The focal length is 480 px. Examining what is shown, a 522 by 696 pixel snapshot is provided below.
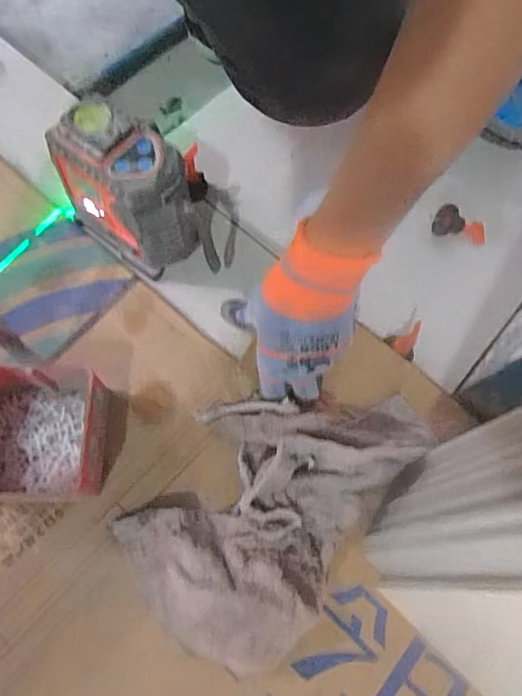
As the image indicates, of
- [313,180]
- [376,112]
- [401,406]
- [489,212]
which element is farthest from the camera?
[489,212]

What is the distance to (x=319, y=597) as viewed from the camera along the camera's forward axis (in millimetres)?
358

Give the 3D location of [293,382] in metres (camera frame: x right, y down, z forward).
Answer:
(0.027, 0.029, 0.408)

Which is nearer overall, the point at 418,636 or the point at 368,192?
the point at 368,192

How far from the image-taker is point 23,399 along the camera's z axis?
399 mm

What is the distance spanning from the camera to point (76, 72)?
1.913ft

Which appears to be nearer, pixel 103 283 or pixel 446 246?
pixel 103 283

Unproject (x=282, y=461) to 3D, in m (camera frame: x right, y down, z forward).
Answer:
(0.015, 0.081, 0.347)

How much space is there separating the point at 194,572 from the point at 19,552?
0.140 metres

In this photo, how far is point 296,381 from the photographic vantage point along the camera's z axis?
16.07 inches

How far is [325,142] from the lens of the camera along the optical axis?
468 mm

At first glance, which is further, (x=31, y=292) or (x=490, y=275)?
(x=490, y=275)

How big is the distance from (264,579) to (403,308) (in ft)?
0.926

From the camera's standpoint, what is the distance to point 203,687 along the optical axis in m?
0.339

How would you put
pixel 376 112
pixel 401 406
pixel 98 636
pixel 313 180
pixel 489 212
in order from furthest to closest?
pixel 489 212, pixel 313 180, pixel 401 406, pixel 98 636, pixel 376 112

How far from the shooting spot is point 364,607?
0.379 m

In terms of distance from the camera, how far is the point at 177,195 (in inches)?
14.92

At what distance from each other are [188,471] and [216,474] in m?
0.023

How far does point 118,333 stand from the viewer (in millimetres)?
431

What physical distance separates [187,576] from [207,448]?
0.101 meters

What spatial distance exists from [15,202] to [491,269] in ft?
1.570

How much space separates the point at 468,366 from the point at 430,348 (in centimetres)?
4.0

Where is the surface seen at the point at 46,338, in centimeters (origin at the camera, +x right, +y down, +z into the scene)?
(-18.9, -0.9, 41.9)
